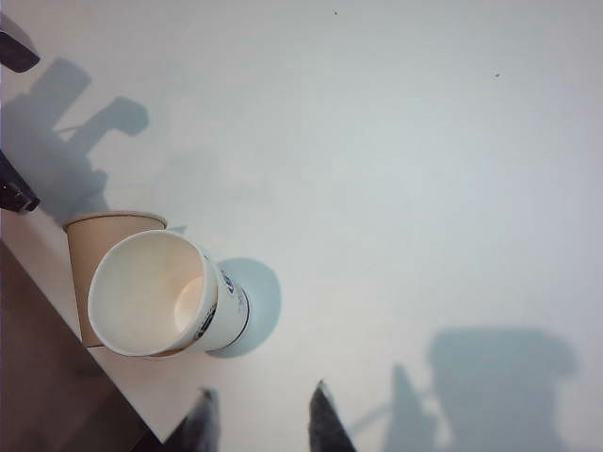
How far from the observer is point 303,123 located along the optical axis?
1.277 feet

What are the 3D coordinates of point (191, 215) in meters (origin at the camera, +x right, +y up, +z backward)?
(-0.103, 0.009, -0.385)

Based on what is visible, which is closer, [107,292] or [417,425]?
[107,292]

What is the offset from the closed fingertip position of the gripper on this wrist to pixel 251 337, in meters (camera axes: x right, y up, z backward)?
(-0.035, -0.052, -0.242)

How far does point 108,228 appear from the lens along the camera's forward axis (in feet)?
1.041

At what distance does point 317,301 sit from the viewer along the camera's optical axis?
335mm

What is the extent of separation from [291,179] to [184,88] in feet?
0.523

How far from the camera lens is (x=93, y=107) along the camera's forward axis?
453 mm

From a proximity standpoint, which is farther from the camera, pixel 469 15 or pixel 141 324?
pixel 469 15

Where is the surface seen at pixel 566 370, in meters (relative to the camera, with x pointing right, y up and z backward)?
(0.171, -0.096, -0.283)

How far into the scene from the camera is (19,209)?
31.8cm

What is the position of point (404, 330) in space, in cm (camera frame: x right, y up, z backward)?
(7.1, -7.7, -31.4)

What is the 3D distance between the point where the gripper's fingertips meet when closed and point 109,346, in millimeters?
179

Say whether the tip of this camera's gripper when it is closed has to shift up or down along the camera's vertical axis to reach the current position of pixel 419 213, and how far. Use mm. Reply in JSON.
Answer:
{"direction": "up", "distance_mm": 46}

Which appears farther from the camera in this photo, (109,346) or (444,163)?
(444,163)

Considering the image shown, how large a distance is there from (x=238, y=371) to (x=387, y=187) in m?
0.188

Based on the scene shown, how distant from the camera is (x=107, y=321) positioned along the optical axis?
255mm

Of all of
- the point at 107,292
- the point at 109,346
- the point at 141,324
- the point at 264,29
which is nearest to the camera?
the point at 109,346

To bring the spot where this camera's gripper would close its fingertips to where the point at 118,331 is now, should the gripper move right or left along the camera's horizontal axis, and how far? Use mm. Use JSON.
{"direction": "left", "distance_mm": 103}

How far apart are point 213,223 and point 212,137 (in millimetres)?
88

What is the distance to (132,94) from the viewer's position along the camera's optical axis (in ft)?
1.465

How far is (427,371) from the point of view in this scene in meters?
0.302

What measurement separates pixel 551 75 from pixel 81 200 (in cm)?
43.4

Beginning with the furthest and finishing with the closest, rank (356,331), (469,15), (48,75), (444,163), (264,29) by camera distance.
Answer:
(48,75) → (264,29) → (469,15) → (444,163) → (356,331)

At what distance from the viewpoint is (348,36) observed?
16.11 inches

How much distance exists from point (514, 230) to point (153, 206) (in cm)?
30.7

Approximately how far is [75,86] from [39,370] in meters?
1.039
